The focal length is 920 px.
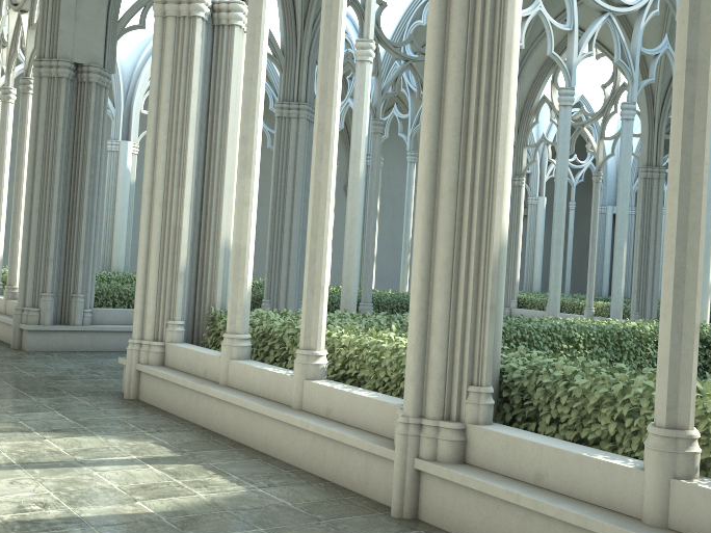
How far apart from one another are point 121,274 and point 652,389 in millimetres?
18333

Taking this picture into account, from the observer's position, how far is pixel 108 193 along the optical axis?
73.4ft

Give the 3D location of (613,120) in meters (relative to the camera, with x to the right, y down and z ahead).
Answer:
(9.70, -5.51, 34.03)

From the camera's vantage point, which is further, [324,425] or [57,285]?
[57,285]

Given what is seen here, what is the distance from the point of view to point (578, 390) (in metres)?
5.18

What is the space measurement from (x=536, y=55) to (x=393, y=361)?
18.1 m

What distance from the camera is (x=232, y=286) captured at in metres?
8.03

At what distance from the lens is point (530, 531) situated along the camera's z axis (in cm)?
463

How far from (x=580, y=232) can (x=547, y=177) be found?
7597 mm

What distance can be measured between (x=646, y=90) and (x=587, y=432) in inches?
659

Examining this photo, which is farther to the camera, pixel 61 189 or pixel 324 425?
pixel 61 189

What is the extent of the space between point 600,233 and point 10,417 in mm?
26440

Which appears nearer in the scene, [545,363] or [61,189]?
[545,363]

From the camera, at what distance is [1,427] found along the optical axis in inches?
295

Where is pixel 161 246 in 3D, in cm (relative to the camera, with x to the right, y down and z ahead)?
(-191, -20, 926)

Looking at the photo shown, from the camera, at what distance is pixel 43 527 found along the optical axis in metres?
4.92

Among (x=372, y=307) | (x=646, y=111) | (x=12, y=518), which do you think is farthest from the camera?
(x=646, y=111)

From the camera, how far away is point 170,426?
26.0ft

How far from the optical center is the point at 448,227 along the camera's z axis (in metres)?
5.39

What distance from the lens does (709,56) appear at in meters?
4.14

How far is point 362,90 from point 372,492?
5.90 m

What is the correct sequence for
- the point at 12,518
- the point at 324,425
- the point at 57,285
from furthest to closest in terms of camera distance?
the point at 57,285
the point at 324,425
the point at 12,518

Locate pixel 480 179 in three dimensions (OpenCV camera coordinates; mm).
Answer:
(734, -511, 5352)
